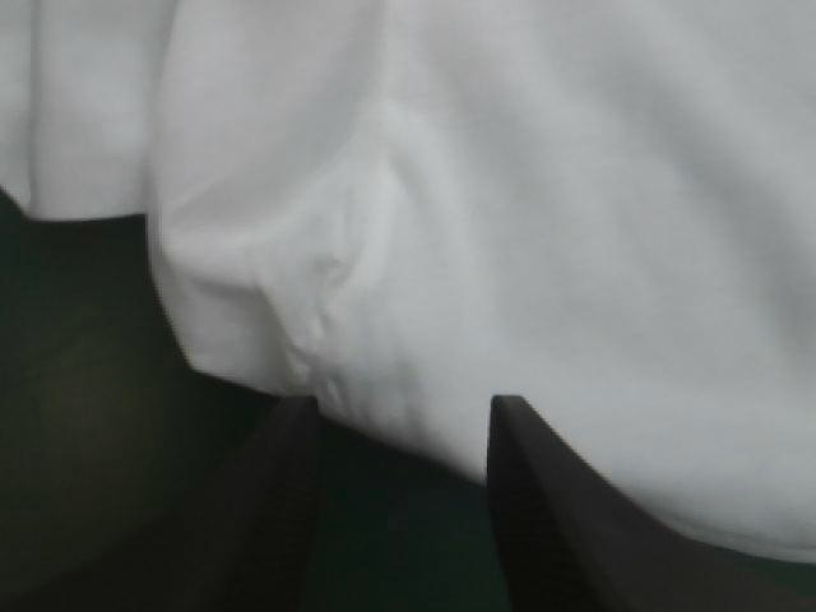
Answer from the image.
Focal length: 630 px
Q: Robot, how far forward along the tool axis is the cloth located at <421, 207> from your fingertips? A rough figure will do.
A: 5 centimeters.
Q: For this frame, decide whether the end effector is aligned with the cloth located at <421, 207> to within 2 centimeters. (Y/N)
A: N.
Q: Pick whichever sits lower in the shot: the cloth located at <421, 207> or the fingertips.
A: The fingertips.
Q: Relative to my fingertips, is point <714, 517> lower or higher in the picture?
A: Lower.
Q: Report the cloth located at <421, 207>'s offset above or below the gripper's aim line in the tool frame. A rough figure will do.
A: Up by 3 centimeters.
